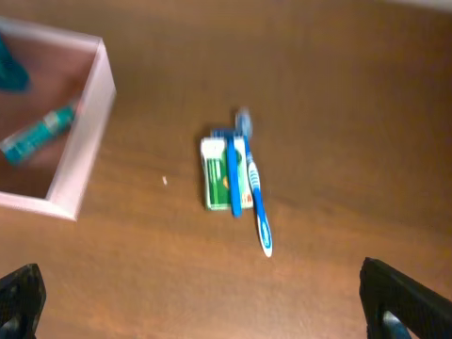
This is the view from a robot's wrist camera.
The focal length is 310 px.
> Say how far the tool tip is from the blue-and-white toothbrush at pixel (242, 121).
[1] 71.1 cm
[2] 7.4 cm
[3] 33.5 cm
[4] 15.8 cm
[3] 33.5 cm
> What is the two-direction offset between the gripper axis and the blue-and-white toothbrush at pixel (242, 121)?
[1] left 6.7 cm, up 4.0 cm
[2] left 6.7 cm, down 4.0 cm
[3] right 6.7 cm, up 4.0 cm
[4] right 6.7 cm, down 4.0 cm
[4] right 6.7 cm, down 4.0 cm
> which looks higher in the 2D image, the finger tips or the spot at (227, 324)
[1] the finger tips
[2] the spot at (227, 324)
[1] the finger tips
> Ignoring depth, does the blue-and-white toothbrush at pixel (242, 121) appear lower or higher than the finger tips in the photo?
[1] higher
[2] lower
[1] higher
